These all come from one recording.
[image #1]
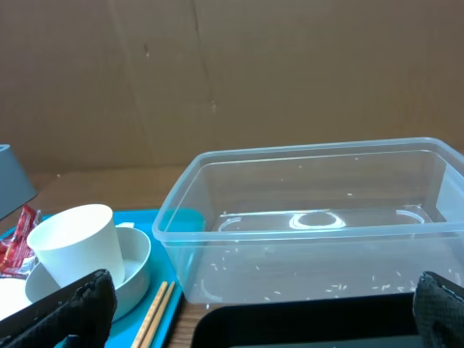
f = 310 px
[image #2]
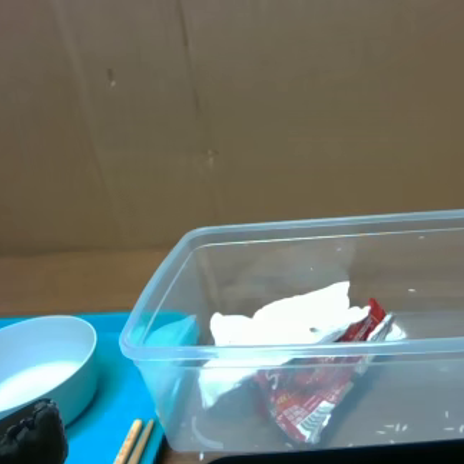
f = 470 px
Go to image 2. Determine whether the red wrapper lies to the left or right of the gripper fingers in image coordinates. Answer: right
